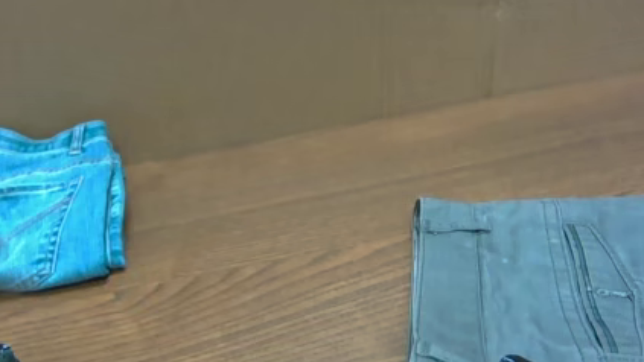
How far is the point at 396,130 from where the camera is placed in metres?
0.616

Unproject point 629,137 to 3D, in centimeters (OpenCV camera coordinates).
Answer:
(31.0, -4.3, 54.6)

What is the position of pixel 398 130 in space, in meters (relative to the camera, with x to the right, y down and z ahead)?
(0.089, -0.061, 0.615)

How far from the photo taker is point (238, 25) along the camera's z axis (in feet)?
1.798

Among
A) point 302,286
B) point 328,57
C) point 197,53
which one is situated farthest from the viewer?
point 328,57

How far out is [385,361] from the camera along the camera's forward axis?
0.307 meters

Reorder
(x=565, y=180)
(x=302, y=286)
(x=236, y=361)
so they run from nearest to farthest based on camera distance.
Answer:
1. (x=236, y=361)
2. (x=302, y=286)
3. (x=565, y=180)

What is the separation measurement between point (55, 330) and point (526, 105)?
57.6 centimetres

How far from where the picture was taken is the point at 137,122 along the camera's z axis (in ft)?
1.875

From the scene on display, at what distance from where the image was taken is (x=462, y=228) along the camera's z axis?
0.408 meters

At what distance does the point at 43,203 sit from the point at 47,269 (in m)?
0.079

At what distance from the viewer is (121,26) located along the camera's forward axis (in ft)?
1.687

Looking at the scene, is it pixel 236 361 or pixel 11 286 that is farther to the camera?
pixel 11 286

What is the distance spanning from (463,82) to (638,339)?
409 millimetres

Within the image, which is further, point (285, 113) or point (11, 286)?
point (285, 113)

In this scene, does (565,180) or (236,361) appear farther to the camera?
(565,180)

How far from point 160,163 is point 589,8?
0.560 metres

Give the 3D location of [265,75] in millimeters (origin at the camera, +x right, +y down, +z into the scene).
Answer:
(-68, -124, 584)

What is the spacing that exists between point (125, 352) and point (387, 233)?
0.749ft

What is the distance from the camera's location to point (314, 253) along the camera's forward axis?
41.0cm

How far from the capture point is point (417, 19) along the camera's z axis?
0.603 meters

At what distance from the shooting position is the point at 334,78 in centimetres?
60.9

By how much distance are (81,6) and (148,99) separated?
120mm
